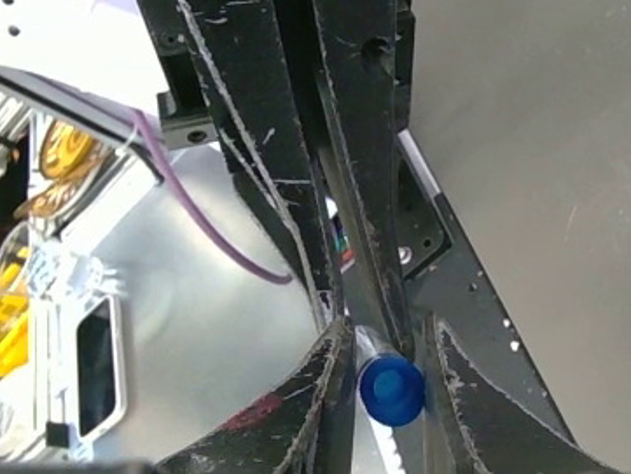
The point at x=196, y=210 sits twenty inches from the camera.
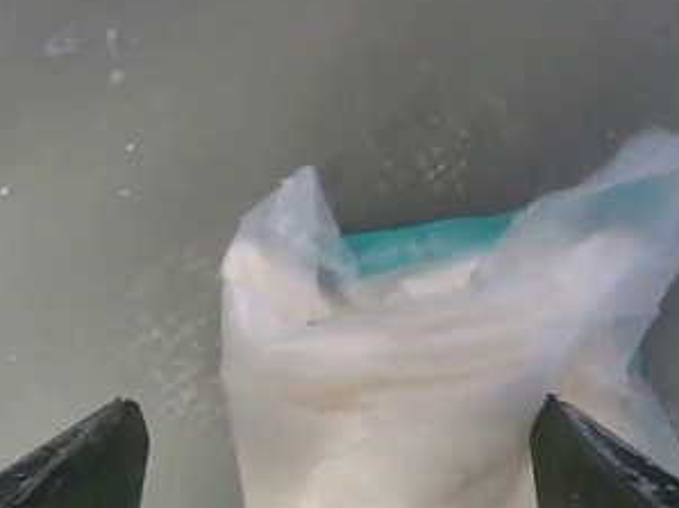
The point at x=455, y=479 sits five inches from the camera.
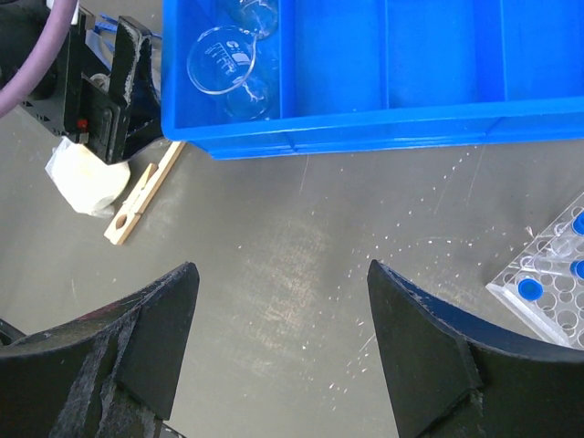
The point at x=323, y=68 sits thirteen inches from the camera.
